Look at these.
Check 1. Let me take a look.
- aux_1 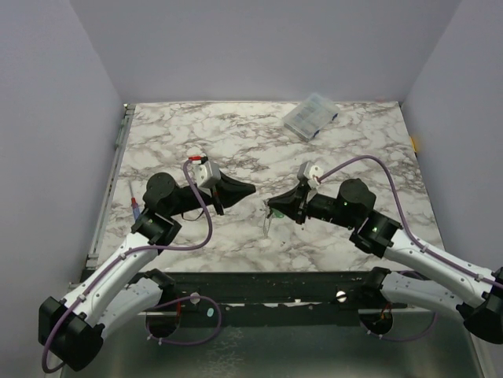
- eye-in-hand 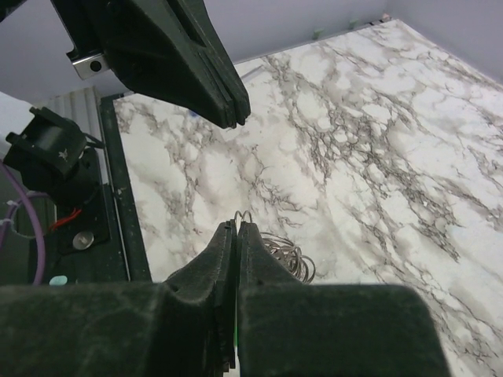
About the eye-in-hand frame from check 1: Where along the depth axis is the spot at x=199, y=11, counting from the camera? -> 13.3 cm.
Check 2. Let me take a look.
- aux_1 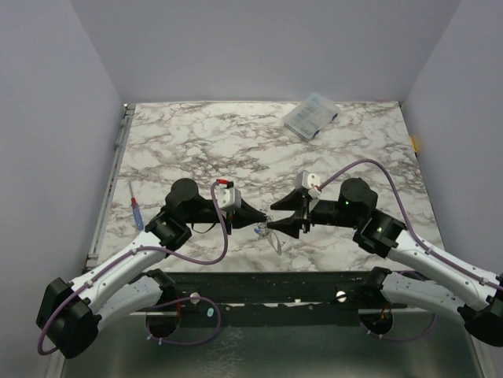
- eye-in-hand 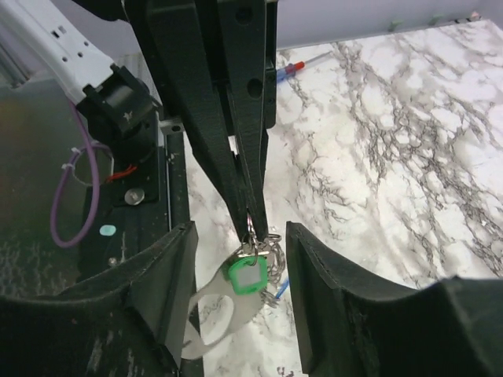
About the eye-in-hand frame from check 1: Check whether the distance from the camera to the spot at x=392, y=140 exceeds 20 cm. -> Yes.
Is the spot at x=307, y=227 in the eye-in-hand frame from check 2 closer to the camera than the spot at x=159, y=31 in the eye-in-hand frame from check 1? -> No.
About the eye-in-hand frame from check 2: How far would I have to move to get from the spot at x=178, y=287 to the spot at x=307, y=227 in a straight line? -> 33.3 cm.
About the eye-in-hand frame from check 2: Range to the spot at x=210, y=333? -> 35.9 cm.
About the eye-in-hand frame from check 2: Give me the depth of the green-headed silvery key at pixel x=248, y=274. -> 17.5 cm.
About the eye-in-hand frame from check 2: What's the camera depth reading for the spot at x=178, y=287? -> 11.1 cm.
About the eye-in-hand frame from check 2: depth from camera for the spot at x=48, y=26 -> 34.4 cm.
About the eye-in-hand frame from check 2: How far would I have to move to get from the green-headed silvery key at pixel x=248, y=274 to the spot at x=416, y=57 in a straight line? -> 64.6 cm.
